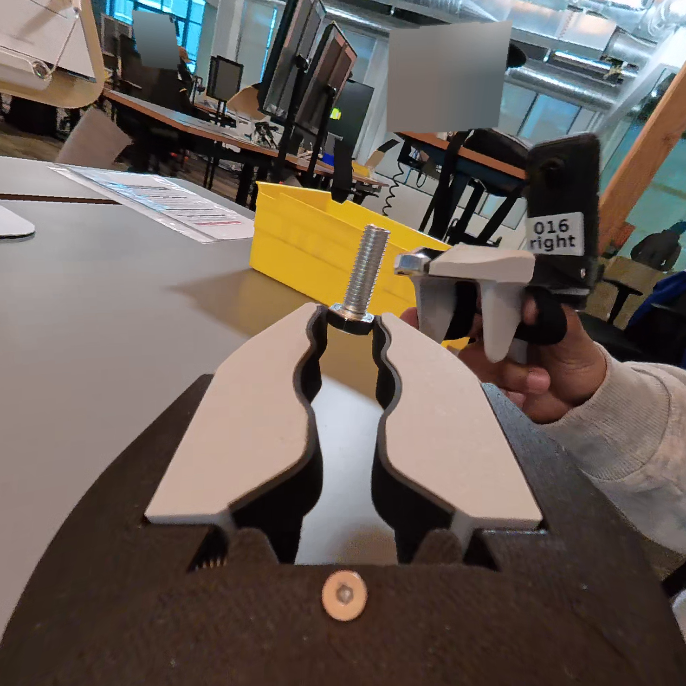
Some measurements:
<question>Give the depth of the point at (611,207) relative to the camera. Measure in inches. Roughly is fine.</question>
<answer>Seen from the camera, the point at (611,207) lies at a depth of 93 in.</answer>
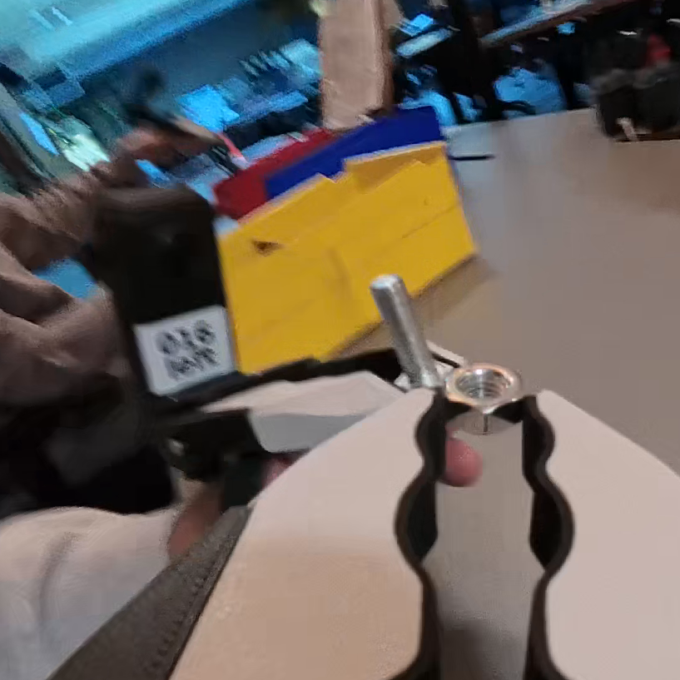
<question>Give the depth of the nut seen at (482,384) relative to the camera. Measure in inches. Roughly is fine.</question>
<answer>Seen from the camera, the nut seen at (482,384) lies at a depth of 6 in.</answer>
